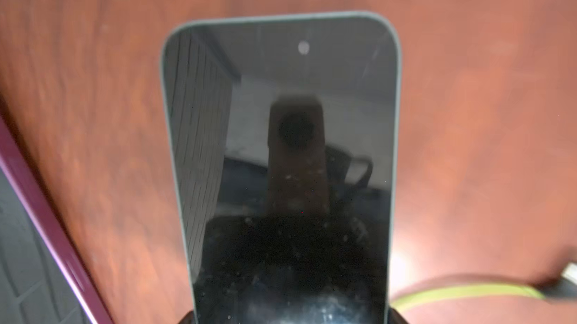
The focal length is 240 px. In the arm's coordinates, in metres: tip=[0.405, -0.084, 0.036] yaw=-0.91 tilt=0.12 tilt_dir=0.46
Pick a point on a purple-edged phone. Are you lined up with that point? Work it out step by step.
Purple-edged phone: pixel (16, 275)
Going straight down, the gripper lands at: (294, 315)
Offset right in the picture ~ -0.128 m
Offset up in the picture ~ 0.006 m
Picture right, in the arm's axes = (cos(yaw), sin(yaw)) = (cos(-0.91), sin(-0.91)) = (0.614, -0.790)
Picture up, in the arm's axes = (-sin(yaw), cos(yaw)) = (0.790, 0.614)
Move = offset right * picture right + offset up * picture up = -0.128 * (0.614, -0.790) + 0.006 * (0.790, 0.614) = (-0.074, 0.105) m
New position = tip + move = (0.405, -0.084) + (-0.074, 0.105) = (0.331, 0.021) m
Length of the move = sqrt((-0.074)**2 + 0.105**2) = 0.128 m
Lined up (within 0.02 m)? 0.128 >= 0.02, so no
